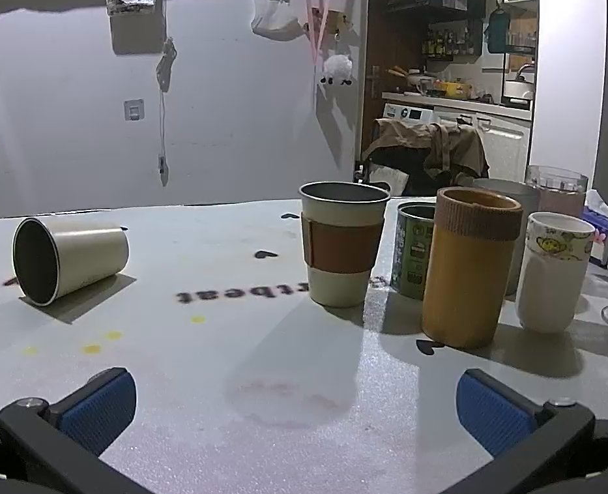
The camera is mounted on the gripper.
* **measured distance point (385, 111) to point (565, 8) (metres):** 1.8
* **depth of point (385, 111) (metres):** 3.4
* **estimated 3D distance, point (582, 75) to point (526, 297) (metres):** 1.8
* **distance camera to point (582, 75) (metres):** 1.7
* **3D distance between point (249, 151) and point (286, 31) (metres):** 0.4
* **point (565, 8) camera range (metres):** 1.7
* **camera range to point (249, 151) (metres):** 1.4
* **depth order point (139, 101) vs point (526, 297) - farther:** point (139, 101)
